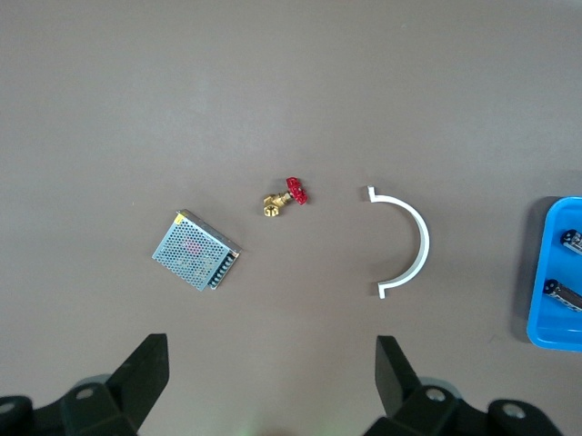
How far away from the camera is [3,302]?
716 millimetres

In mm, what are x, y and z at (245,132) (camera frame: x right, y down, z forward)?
(-85, -157, 616)

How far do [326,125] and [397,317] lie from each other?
37.1cm

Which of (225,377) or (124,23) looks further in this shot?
(225,377)

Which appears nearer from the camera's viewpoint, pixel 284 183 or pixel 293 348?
pixel 284 183

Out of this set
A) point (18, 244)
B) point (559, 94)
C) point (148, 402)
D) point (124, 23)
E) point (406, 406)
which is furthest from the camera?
point (18, 244)

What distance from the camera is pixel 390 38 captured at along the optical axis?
570mm

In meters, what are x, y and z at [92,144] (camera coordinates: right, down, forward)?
(-0.371, -0.142, 0.643)

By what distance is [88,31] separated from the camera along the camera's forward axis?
60.9cm

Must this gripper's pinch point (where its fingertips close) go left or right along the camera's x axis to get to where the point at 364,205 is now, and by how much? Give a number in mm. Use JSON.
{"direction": "right", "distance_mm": 134}

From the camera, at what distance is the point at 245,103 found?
607 mm

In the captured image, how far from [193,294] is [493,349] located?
57.1 centimetres

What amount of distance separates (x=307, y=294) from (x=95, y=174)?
454 millimetres

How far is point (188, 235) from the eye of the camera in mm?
624

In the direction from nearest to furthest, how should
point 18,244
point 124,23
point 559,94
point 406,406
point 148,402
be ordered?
point 406,406 → point 148,402 → point 559,94 → point 124,23 → point 18,244

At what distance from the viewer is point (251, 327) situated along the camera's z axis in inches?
26.75

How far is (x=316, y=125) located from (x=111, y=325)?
56.2 cm

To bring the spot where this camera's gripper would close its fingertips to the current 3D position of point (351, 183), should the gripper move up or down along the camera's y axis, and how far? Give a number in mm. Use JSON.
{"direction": "up", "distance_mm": 130}

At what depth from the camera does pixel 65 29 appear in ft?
2.01

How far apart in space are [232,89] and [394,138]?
28.9 cm

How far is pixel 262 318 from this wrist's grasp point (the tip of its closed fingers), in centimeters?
52.7

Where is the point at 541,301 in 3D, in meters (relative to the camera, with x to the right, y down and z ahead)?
(0.437, 0.140, 0.616)

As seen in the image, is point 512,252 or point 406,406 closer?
point 406,406

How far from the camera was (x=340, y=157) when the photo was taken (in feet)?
2.00

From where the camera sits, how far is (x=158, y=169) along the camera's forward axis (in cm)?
64.1

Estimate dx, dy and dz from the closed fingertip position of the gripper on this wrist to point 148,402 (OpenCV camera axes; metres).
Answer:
(-0.045, 0.007, -0.031)

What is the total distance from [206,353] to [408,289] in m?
0.41
